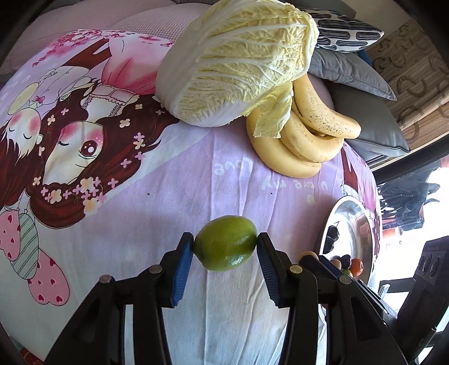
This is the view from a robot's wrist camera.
Relative to the camera, the green fruit at (226,241) sits at a depth of 10.6cm.
The green fruit at (226,241) is roughly 4.5cm across.
In this image, the depth of the pale yellow crinkled napa cabbage at (226,65) is roughly 9.8cm.
